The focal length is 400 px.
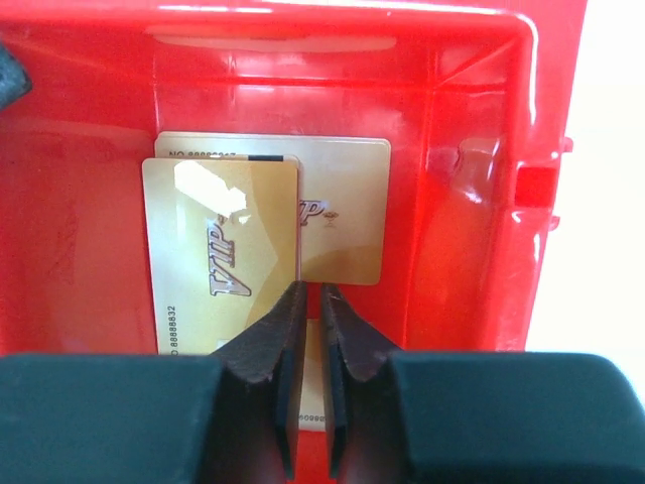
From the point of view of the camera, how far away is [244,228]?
0.155m

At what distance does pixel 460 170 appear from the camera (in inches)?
4.62

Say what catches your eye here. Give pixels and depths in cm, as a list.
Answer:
- credit cards [227,252]: 15.7 cm

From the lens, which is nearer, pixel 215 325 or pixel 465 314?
pixel 465 314

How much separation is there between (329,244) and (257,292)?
36 mm

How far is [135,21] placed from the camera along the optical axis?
0.079 meters

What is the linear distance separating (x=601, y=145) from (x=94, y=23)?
7.01 inches

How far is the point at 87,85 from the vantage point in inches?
4.29

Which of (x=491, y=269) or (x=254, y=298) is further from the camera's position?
(x=254, y=298)

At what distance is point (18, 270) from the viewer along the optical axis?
9.7cm

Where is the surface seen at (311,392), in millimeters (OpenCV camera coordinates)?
(-4, 64, 166)

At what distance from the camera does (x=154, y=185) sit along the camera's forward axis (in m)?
0.150

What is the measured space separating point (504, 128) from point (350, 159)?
0.066m

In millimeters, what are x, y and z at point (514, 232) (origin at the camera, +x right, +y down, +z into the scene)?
(44, -2, 90)

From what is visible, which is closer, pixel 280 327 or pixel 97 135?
pixel 280 327

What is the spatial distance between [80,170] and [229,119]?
0.054 meters

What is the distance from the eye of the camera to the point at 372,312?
0.533 ft

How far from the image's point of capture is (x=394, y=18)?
0.244ft
